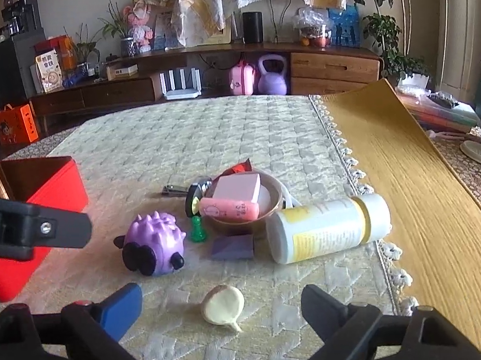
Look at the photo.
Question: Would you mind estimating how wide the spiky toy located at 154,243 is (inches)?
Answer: ~2.2 in

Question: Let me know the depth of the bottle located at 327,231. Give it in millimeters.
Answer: ~229 mm

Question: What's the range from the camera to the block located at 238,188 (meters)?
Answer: ~0.286 m

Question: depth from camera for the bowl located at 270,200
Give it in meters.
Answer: ~0.281 m

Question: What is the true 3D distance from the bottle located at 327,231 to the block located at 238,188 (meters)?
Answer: ~0.096 m

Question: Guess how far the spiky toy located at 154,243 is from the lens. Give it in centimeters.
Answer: ~23.1 cm

